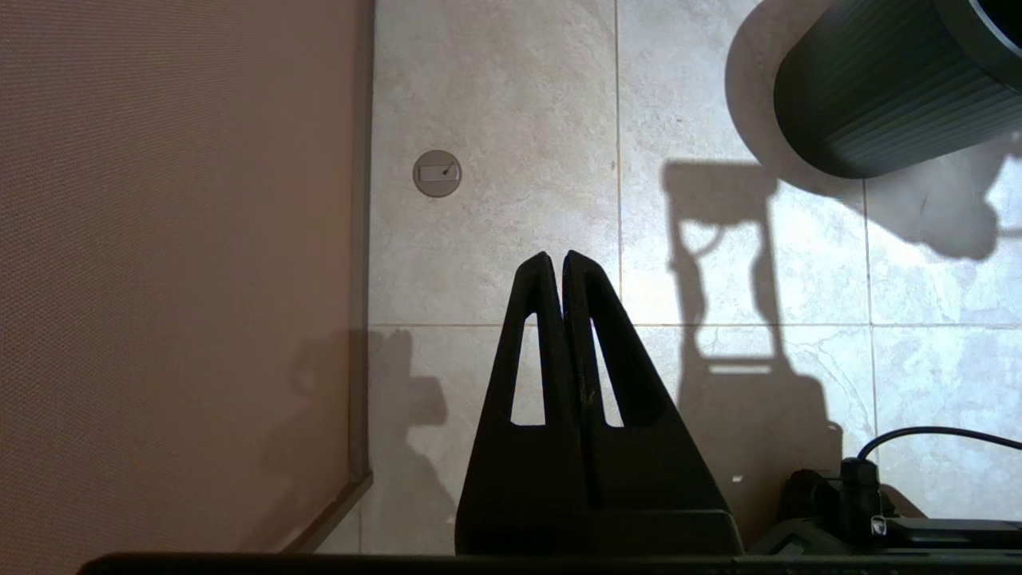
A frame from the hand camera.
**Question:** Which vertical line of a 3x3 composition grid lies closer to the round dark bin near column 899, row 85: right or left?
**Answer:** right

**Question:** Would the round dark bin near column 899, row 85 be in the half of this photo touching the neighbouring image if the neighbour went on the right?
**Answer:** yes

